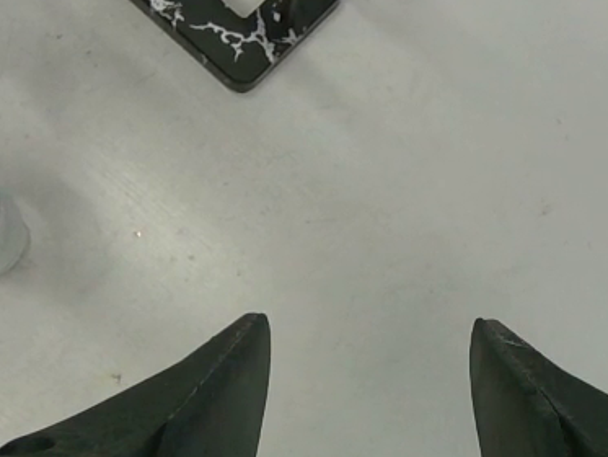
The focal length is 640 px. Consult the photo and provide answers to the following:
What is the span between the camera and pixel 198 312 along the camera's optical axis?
0.50m

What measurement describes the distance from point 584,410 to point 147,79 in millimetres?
489

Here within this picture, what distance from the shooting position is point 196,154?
52.0 centimetres

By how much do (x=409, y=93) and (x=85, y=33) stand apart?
0.875ft

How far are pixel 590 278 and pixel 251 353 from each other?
1.693 feet

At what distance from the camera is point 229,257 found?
0.51 m

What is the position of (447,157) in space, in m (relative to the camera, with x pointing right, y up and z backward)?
(0.128, 0.063, -0.562)

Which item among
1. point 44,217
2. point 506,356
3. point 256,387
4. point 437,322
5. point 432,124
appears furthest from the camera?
point 432,124

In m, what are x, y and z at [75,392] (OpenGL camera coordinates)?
(-0.160, -0.116, -0.470)

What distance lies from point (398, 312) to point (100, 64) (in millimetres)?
305

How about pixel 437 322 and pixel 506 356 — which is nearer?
pixel 506 356

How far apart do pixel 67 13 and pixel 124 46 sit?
4.8 cm

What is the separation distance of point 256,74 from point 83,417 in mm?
460

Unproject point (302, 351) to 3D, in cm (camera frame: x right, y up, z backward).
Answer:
(0.0, -9.7, -50.5)

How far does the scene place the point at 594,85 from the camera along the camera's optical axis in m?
0.61

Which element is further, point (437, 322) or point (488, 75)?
point (488, 75)

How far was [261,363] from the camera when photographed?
14.1 centimetres

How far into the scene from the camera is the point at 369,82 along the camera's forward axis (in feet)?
1.84

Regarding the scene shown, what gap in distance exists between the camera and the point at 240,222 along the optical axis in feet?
1.69

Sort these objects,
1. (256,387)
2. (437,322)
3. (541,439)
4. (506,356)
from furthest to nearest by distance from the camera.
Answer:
(437,322) > (256,387) > (506,356) > (541,439)

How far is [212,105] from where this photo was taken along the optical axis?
1.739 feet

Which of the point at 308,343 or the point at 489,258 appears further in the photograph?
the point at 489,258

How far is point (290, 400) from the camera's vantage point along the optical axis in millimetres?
496
